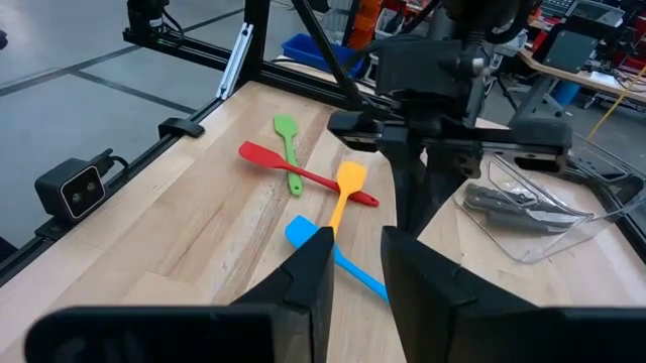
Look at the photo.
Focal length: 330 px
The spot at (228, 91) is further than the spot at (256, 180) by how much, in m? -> 0.15 m.
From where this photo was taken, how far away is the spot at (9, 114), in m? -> 1.59 m.
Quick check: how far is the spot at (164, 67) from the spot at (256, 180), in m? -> 2.36 m.
